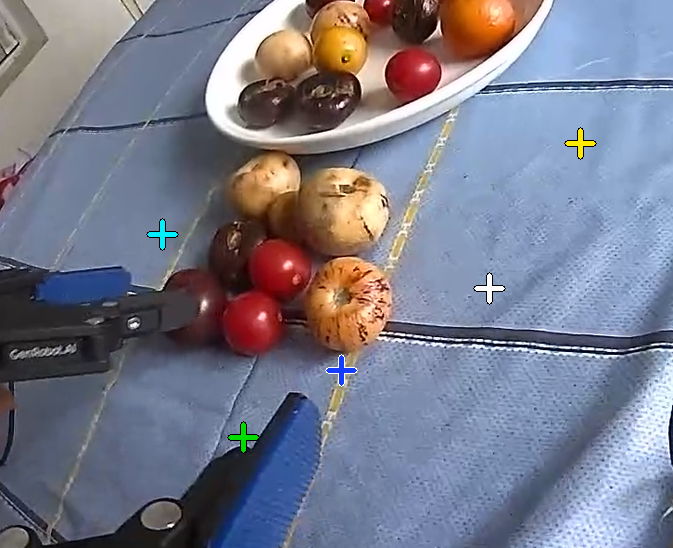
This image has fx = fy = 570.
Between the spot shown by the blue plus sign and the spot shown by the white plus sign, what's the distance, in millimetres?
76 millimeters.
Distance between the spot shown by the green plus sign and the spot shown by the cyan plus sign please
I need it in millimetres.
179 millimeters.
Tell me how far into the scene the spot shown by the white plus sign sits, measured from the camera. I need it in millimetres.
244 millimeters.
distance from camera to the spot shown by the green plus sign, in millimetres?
260 millimeters.
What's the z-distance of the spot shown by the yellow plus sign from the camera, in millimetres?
268 millimeters.
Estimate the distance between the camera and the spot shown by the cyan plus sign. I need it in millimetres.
386 millimeters.
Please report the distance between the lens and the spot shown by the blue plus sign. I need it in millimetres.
257 millimeters.
